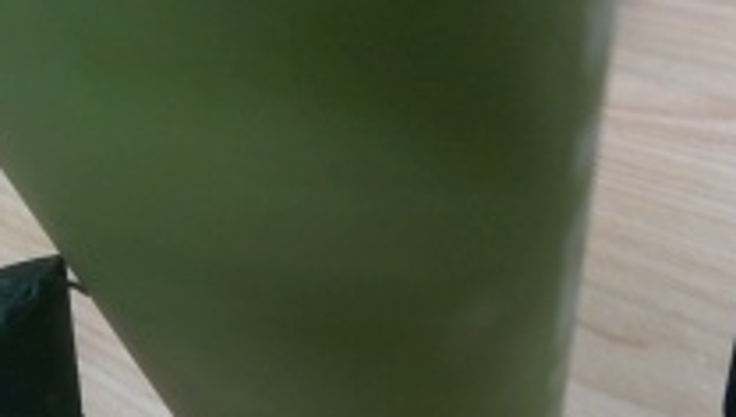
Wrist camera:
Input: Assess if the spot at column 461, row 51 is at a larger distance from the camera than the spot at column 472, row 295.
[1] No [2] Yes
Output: [1]
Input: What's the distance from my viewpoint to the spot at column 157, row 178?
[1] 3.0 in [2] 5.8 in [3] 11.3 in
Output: [1]
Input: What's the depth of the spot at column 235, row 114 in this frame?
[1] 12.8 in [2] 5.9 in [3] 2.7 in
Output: [3]
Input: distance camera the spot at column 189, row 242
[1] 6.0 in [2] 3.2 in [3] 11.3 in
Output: [2]
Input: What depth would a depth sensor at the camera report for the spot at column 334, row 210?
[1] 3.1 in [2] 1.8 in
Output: [1]
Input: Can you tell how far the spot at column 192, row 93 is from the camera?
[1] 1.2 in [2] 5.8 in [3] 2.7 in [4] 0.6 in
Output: [3]
